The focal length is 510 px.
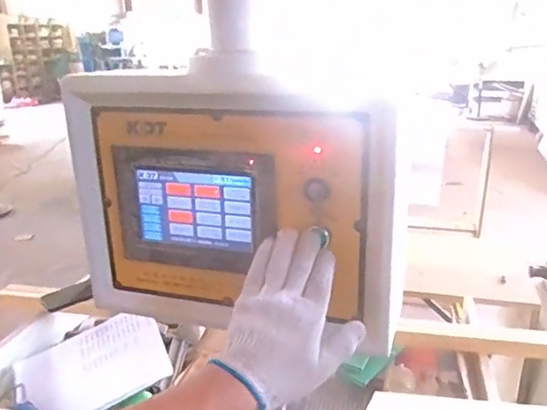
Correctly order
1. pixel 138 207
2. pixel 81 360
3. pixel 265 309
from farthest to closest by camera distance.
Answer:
pixel 81 360, pixel 138 207, pixel 265 309

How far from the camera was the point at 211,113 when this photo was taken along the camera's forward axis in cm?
58.7

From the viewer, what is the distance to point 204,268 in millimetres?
646

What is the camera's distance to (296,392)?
47.5 cm

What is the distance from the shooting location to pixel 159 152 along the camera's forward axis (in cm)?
62.9

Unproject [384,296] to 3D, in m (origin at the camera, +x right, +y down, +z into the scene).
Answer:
(0.123, 0.101, 0.563)

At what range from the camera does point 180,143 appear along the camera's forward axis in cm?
61.5

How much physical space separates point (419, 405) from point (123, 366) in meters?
0.597

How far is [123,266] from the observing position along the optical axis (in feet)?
2.252

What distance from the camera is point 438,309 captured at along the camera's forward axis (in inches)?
50.61

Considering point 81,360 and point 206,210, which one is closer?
point 206,210

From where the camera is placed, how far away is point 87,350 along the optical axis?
3.565 feet

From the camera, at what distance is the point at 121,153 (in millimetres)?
641

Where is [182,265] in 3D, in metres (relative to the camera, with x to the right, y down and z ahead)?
(-0.114, 0.076, 0.649)

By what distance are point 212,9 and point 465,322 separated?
94.2cm

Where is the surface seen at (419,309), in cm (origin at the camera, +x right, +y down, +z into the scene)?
(37.0, 26.4, 129.2)

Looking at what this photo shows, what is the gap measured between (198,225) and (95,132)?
0.582ft

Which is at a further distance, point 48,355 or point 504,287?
point 504,287

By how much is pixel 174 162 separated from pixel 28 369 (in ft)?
2.402

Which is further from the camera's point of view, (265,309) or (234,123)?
(234,123)

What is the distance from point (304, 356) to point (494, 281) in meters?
1.056

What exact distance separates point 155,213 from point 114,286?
129mm

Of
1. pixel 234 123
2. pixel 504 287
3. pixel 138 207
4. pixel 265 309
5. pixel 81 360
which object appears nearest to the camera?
pixel 265 309
